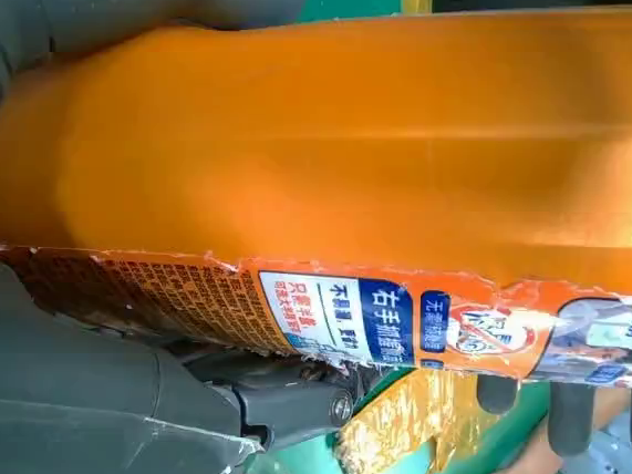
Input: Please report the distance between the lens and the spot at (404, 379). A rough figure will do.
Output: 0.41 meters
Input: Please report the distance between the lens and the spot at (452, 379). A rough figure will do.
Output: 0.46 meters
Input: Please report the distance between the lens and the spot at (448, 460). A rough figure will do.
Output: 0.54 meters
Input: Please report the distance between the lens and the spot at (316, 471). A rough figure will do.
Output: 0.40 meters
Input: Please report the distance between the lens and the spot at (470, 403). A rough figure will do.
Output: 0.51 meters
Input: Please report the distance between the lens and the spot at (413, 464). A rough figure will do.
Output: 0.50 meters
